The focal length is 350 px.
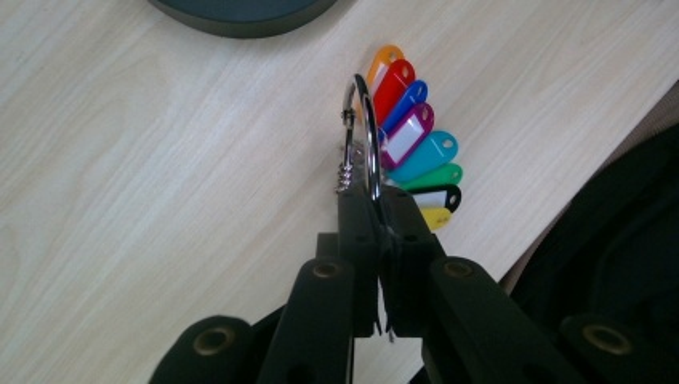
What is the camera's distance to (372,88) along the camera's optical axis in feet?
0.651

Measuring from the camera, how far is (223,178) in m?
0.204

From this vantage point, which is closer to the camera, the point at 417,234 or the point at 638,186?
the point at 417,234

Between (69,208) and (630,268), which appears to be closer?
(69,208)

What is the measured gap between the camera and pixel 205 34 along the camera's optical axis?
0.625 feet

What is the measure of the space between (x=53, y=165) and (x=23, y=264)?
0.060 metres

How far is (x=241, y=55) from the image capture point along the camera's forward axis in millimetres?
195

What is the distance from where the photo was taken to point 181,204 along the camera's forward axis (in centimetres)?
20.3

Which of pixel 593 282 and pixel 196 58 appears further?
pixel 593 282

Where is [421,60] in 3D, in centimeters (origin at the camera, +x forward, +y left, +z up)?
(20.9, -5.0, 8.0)

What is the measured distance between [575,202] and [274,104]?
0.269 m

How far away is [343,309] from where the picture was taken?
60 millimetres

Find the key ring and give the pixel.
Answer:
[364,132]

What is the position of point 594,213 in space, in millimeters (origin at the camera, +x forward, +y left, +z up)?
(294, -218, -18)

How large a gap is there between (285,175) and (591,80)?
0.208 m

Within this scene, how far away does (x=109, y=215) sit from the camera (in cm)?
19.8

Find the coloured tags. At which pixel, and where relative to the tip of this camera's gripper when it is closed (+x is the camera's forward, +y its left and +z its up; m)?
(409, 140), offset (0.079, -0.029, 0.037)

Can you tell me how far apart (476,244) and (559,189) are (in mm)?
68

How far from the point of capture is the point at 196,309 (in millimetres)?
214
